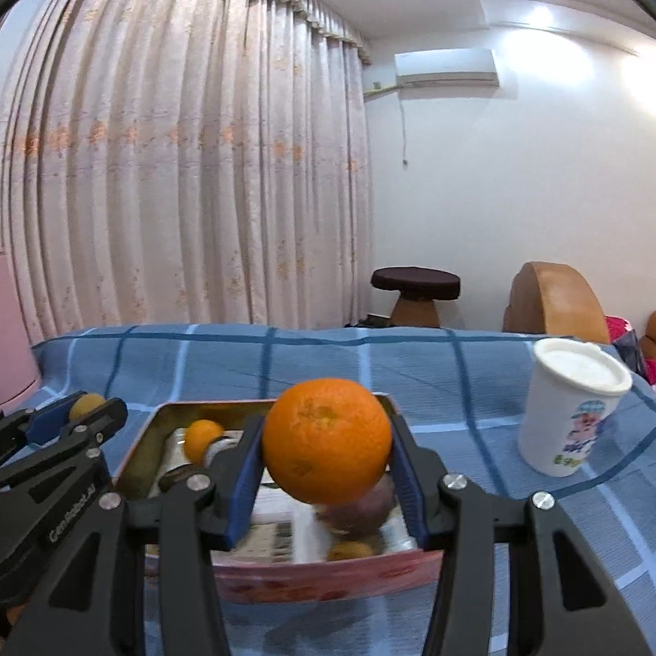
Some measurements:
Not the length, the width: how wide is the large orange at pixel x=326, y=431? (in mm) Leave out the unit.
42

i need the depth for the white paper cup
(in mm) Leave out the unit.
160

